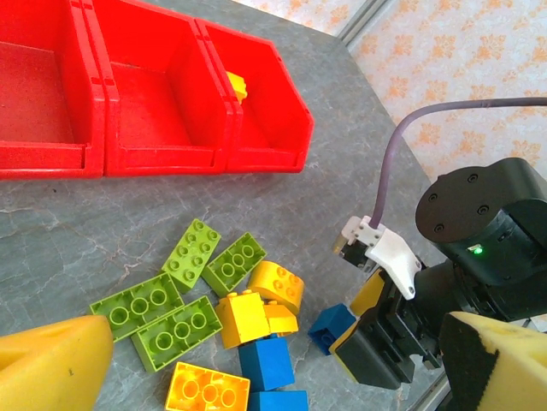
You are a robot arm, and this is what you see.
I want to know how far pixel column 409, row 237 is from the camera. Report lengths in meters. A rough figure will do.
0.56
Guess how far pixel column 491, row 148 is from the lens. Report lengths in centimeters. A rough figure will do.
68
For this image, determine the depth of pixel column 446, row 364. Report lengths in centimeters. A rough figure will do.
9
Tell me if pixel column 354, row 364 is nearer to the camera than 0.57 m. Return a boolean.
true
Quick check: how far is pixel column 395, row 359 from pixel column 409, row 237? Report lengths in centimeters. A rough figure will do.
34
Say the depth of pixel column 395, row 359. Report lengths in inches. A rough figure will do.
11
